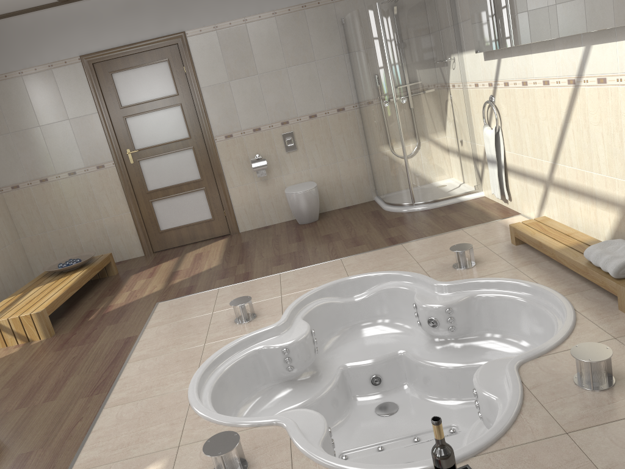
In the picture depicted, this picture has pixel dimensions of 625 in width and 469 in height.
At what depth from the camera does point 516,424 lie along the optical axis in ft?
6.67

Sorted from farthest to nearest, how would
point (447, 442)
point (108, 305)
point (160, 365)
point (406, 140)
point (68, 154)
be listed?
point (68, 154), point (406, 140), point (108, 305), point (160, 365), point (447, 442)

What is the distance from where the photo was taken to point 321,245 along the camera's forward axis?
4.80 metres

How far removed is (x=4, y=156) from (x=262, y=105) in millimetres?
2696

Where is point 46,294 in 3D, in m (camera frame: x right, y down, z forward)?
(-2.21, 0.49, 4.48)

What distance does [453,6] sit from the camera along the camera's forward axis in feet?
15.4

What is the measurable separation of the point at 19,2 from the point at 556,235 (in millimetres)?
4757

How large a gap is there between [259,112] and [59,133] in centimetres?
206

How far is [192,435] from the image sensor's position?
2440 mm

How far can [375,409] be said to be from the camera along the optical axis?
11.1 ft

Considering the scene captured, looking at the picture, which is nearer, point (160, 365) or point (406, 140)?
point (160, 365)

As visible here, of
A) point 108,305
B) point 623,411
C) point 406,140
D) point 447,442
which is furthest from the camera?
point 406,140

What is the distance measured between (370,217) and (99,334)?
2679 mm

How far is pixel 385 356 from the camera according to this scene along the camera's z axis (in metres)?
3.51

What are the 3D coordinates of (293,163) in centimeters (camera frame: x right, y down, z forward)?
(-21, -76, 581)

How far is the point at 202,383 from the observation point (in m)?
2.93

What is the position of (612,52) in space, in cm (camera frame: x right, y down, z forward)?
(153, -93, 277)

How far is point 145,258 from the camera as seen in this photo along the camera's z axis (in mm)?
5822

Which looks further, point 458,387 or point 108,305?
point 108,305

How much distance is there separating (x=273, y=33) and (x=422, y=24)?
156 cm

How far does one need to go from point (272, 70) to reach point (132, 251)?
246 centimetres

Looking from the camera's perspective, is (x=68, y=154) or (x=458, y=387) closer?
(x=458, y=387)

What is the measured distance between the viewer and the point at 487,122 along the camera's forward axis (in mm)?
4628
